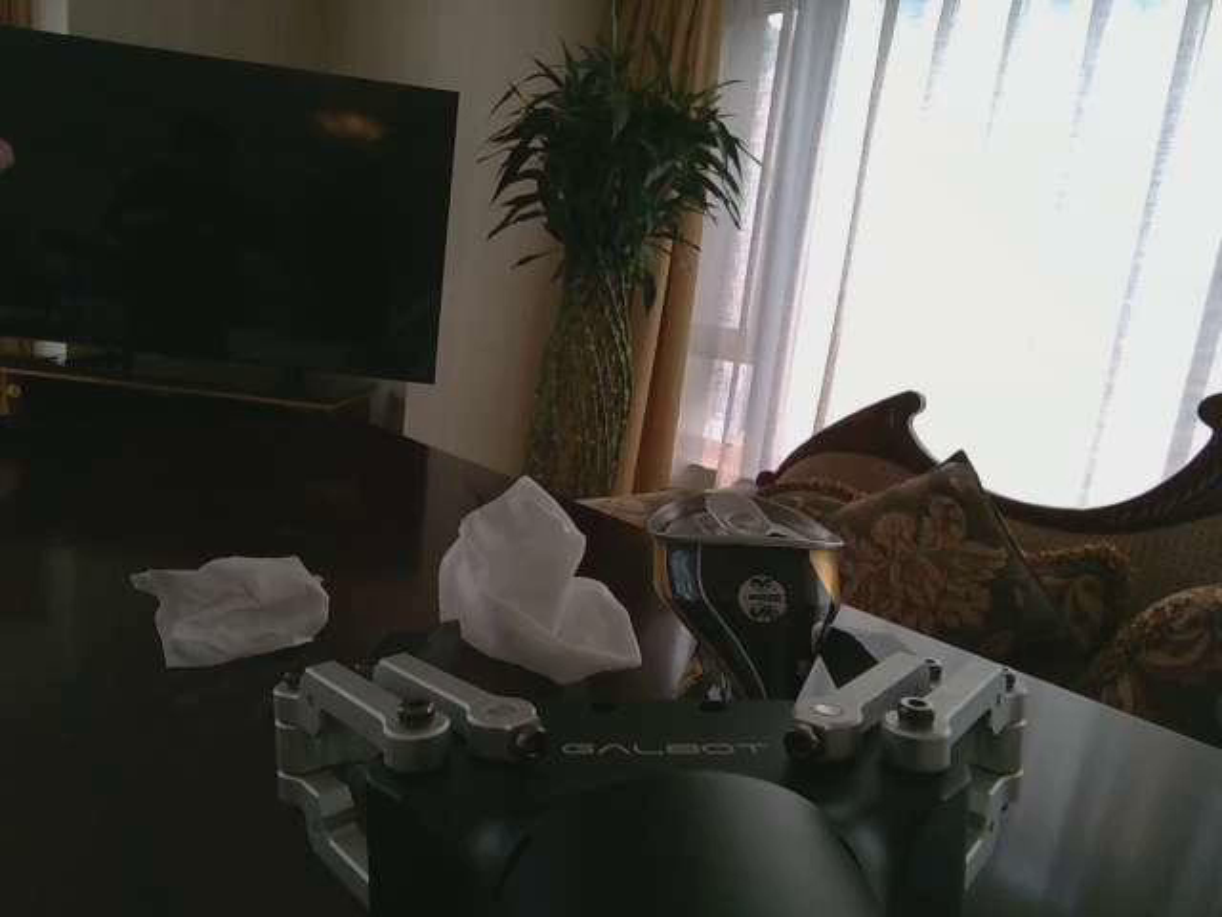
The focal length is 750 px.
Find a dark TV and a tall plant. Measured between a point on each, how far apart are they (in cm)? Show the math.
Dark TV: at (230, 203), depth ≈ 229.2 cm
Tall plant: at (600, 230), depth ≈ 208.2 cm
Gap in the image plane ≈ 115.9 cm
Depth gap = 229.2 - 208.2 = 21.0 cm
Total distance = √(gap in the image plane² + depth gap²) = √(115.9² + 21.0²) = 117.8 cm
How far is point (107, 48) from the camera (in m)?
2.173
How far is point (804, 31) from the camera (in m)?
2.466
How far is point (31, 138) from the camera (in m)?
2.208
